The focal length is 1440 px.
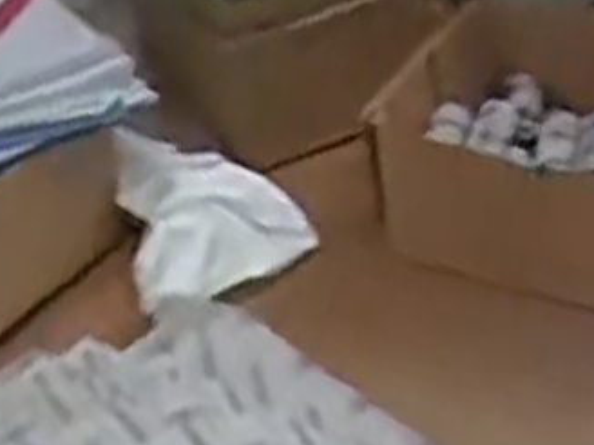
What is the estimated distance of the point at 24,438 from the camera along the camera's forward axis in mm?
696

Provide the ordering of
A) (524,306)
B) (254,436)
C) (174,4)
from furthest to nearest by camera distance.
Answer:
1. (174,4)
2. (524,306)
3. (254,436)

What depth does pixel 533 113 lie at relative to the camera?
83.1cm

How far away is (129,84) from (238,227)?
0.11 metres

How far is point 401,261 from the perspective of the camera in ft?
2.68

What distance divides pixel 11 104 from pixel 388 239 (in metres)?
0.22

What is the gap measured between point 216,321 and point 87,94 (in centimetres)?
14.7

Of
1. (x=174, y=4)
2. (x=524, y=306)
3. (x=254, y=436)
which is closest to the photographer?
(x=254, y=436)

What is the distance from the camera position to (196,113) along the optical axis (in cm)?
92.4

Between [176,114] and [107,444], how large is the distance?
302mm

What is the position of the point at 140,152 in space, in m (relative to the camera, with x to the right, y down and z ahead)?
(-0.096, -0.043, 0.890)

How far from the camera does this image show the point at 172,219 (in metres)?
0.83

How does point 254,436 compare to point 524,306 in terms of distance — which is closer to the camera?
point 254,436

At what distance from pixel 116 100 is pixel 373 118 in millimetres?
140

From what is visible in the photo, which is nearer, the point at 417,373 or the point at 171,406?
the point at 171,406

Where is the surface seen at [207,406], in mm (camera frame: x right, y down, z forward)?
(-43, 89, 704)

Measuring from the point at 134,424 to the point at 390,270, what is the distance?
0.651 feet

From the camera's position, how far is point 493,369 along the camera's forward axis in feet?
2.65

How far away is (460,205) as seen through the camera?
775 millimetres

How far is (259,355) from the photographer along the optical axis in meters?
0.74

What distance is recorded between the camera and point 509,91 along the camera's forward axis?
84.2 cm

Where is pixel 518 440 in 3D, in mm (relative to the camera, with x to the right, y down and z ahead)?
(126, 124, 813)
